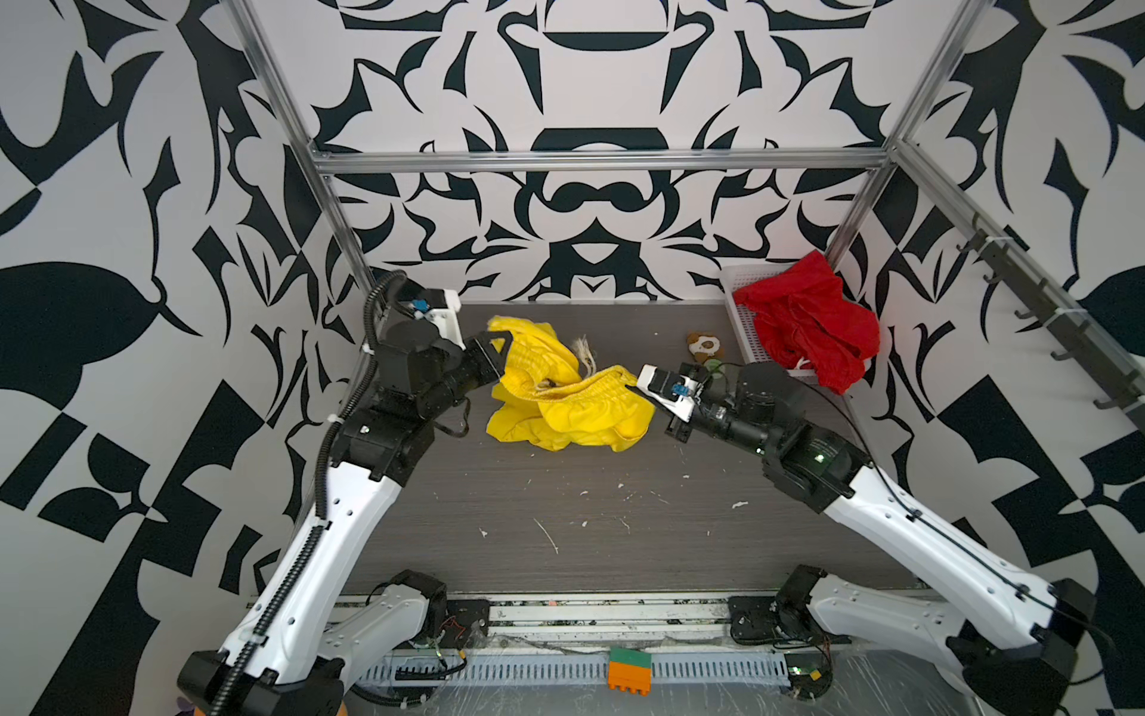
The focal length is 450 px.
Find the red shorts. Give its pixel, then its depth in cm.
(802, 313), 107.2 cm
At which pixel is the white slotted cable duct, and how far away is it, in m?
(578, 666), 0.719 m
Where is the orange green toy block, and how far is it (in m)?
(630, 669), 0.701 m
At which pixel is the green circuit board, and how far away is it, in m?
(808, 672), 0.721 m
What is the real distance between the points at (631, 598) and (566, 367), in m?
0.42
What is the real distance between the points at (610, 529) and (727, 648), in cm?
26.4
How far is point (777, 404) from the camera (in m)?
0.49
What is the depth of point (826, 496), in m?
0.48
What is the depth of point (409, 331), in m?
0.50
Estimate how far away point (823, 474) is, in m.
0.48
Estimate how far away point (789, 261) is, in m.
1.19
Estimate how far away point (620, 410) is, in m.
0.70
